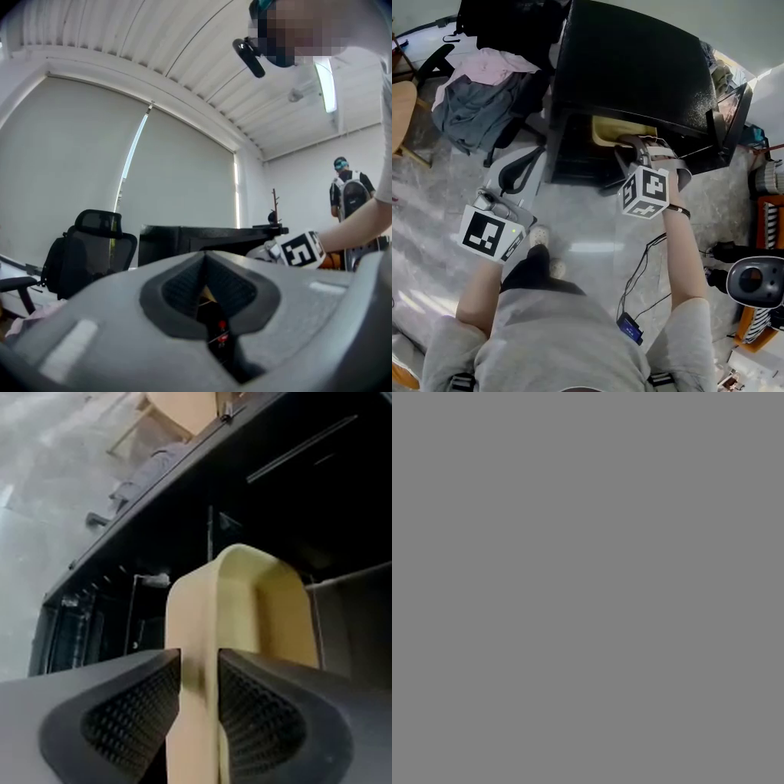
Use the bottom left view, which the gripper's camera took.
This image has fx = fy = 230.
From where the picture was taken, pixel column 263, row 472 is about 6 inches away.
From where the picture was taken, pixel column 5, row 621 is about 28 inches away.
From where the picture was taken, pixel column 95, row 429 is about 41 inches away.
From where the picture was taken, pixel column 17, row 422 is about 31 inches away.
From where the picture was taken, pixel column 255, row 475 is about 6 inches away.
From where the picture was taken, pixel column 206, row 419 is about 41 inches away.
